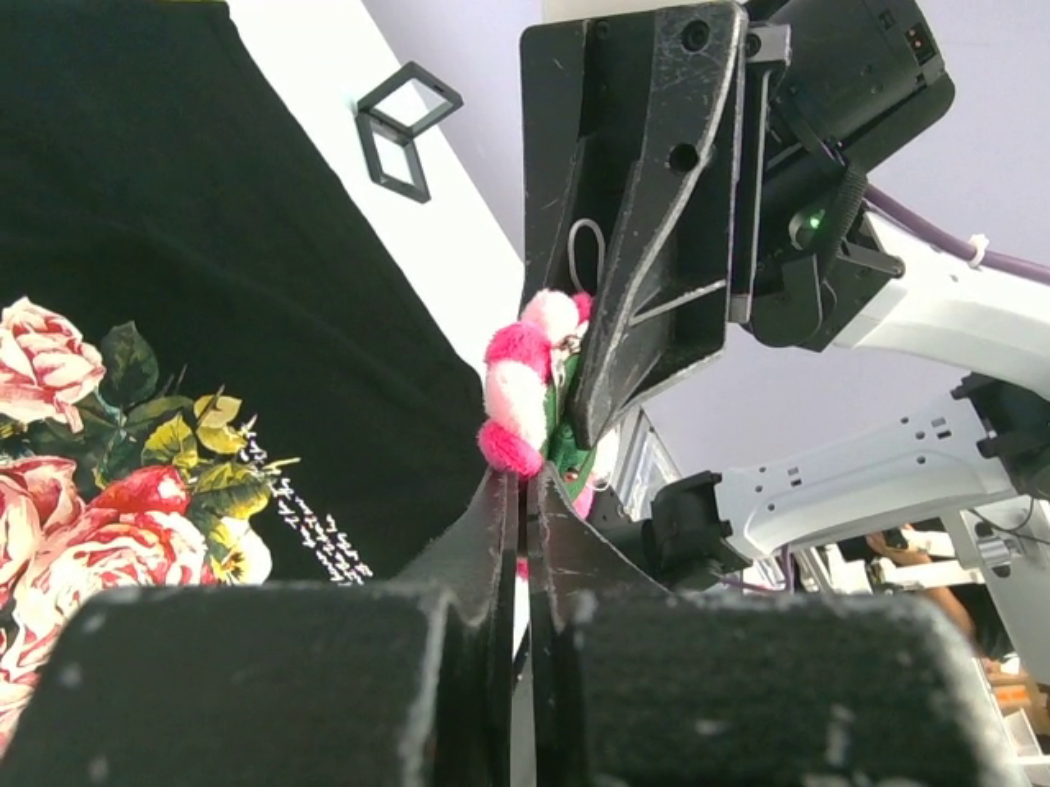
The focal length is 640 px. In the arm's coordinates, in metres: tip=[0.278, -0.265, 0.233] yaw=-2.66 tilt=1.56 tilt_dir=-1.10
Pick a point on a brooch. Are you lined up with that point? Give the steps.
Brooch: pixel (512, 394)
Where the gripper would land, going straight down: (89, 655)
Error right in the picture ≈ -0.021 m, ignoring height (the point only appears right of the landing spot because of the viewpoint)
Error up in the picture ≈ 0.004 m
Picture right, in the arm's axes = (cos(yaw), sin(yaw)) = (cos(-2.66), sin(-2.66)) = (-0.886, -0.463)
Picture up, in the arm's axes = (-sin(yaw), cos(yaw)) = (0.463, -0.886)
Move = error right × picture right + error up × picture up = -0.021 × (-0.886, -0.463) + 0.004 × (0.463, -0.886) = (0.020, 0.006) m
New position = tip + move = (0.278, -0.265) + (0.020, 0.006) = (0.298, -0.259) m
Distance to move = √(0.020² + 0.006²) = 0.021 m
Lined up (within 0.02 m)? 0.021 ≥ 0.02, so no
